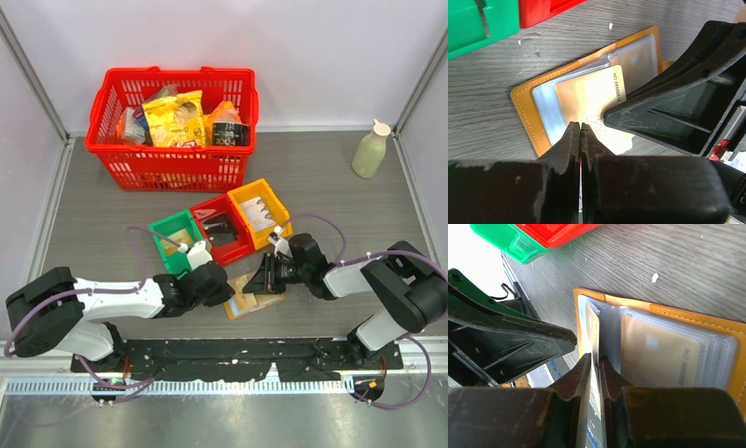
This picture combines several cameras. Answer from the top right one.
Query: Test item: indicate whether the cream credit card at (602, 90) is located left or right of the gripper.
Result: Right
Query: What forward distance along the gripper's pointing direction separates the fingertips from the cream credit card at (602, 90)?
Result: Approximately 2.9 cm
